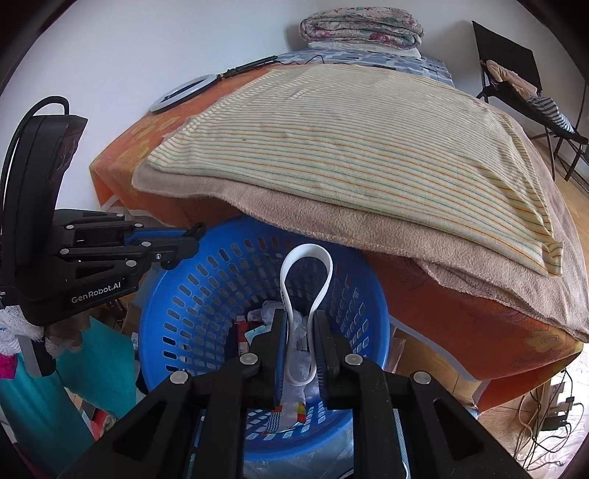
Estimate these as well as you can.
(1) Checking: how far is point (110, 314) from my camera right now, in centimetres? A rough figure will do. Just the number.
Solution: 44
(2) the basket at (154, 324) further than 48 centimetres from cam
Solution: nope
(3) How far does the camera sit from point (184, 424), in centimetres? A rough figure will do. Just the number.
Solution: 5
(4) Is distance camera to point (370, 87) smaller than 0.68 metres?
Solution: yep
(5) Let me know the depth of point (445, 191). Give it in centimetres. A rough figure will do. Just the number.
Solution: 16
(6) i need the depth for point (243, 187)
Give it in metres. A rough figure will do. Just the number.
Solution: 0.19
